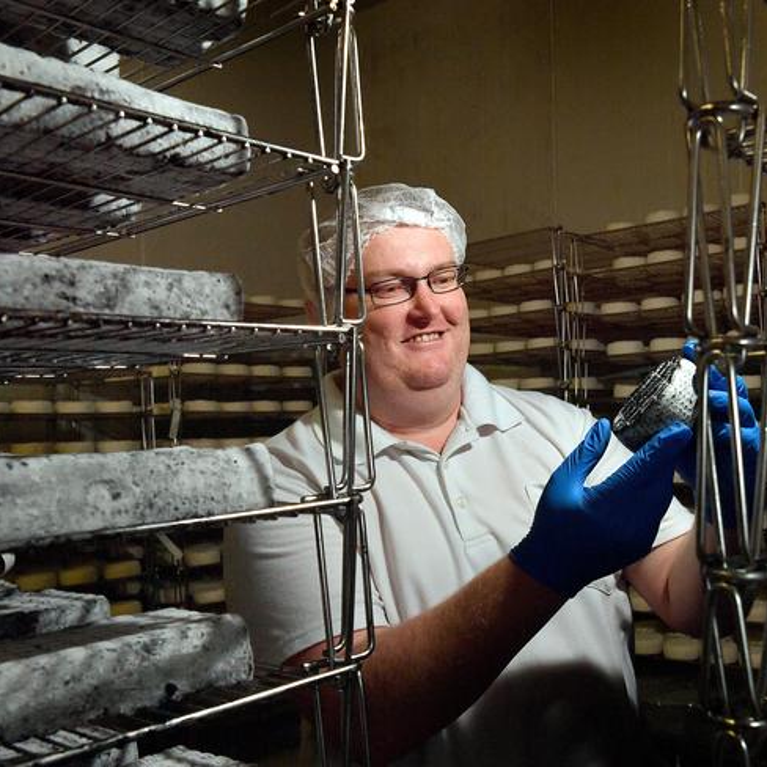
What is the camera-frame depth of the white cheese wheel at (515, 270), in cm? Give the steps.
Opposite edges: (502, 271), (532, 267)
True size parallel to the image plane ≈ 14.3 cm
Apparent size = sqrt((532 - 502)^2 + (271 - 267)^2) = 30 px
Focal length ≈ 880 px
Depth = focal length * true size / apparent size = 880 * 14.3 / 30 = 419.5 cm
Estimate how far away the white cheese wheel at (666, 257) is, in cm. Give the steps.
Opposite edges: (646, 258), (683, 254)
True size parallel to the image plane ≈ 15.8 cm
Apparent size = sqrt((683 - 646)^2 + (258 - 254)^2) = 37 px
Depth = focal length * true size / apparent size = 880 * 15.8 / 37 = 375.8 cm
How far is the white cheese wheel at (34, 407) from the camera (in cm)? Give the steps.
Opposite edges: (10, 407), (53, 407)
True size parallel to the image plane ≈ 19.6 cm
Apparent size = 53 - 10 = 43 px
Depth = focal length * true size / apparent size = 880 * 19.6 / 43 = 401.1 cm
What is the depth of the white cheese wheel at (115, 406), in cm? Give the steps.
Opposite edges: (94, 407), (135, 407)
True size parallel to the image plane ≈ 19.9 cm
Apparent size = 135 - 94 = 41 px
Depth = focal length * true size / apparent size = 880 * 19.9 / 41 = 427.1 cm
